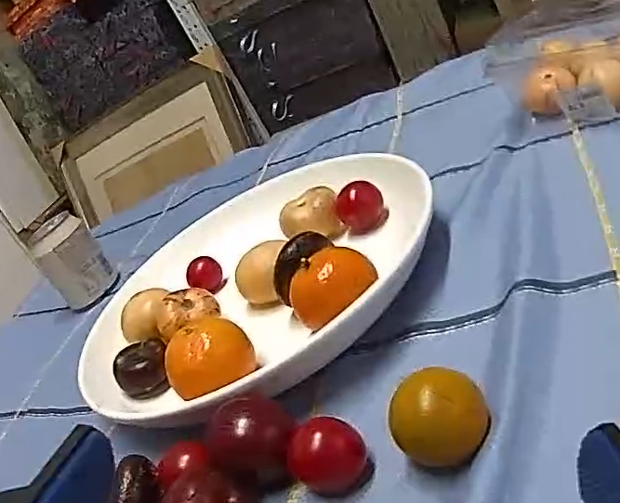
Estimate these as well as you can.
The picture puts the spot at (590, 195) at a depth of 29.9 cm.
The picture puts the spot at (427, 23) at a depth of 128.9 cm.
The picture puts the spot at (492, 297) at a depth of 27.2 cm.
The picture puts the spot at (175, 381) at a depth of 28.3 cm.
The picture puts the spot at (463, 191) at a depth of 37.0 cm.
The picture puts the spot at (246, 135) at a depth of 146.4 cm.
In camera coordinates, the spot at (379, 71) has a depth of 137.8 cm.
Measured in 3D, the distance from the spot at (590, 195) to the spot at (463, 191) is 9.2 cm.
